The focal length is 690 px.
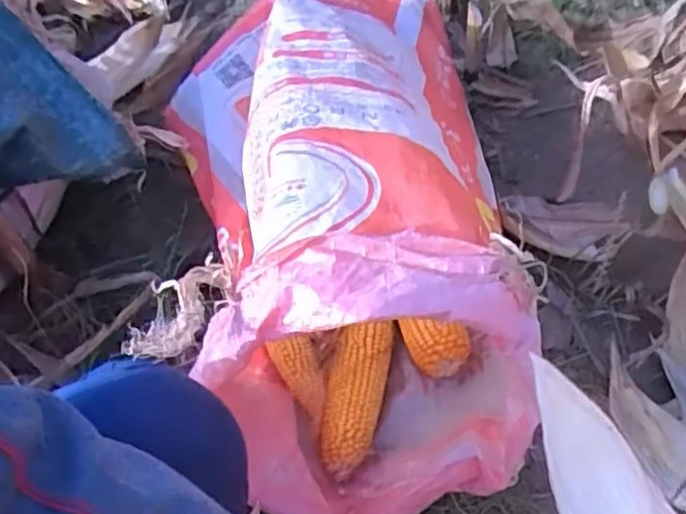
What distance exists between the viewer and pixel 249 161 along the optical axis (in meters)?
0.745

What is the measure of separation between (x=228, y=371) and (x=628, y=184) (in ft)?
2.354

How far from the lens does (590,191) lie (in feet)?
3.456

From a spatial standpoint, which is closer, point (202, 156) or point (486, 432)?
point (486, 432)

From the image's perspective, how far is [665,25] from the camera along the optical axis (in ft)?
2.905

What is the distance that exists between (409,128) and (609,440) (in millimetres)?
485

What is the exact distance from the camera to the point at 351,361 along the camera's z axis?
2.484ft

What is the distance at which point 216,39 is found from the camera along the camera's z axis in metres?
1.033

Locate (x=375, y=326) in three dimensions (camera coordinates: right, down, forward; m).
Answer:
(0.039, 0.083, 0.794)

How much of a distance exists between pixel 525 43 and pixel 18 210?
0.860 metres

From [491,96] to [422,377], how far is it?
0.596 metres

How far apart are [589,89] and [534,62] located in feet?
1.429

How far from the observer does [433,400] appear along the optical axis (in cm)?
77.0

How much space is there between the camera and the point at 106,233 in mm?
1034

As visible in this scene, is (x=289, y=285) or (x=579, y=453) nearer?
(x=579, y=453)

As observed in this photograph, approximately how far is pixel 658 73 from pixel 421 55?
0.337m

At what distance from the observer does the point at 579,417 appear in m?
0.226

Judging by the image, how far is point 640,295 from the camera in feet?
2.891

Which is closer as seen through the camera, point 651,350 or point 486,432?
point 486,432

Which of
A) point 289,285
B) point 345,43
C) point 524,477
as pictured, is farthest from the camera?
point 345,43

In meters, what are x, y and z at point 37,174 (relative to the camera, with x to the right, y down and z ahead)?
(-0.341, -0.088, 0.805)

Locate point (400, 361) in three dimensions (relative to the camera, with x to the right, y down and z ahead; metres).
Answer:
(0.070, 0.126, 0.799)

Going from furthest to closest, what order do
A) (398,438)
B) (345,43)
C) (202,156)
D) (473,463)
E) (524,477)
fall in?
(202,156)
(345,43)
(398,438)
(524,477)
(473,463)
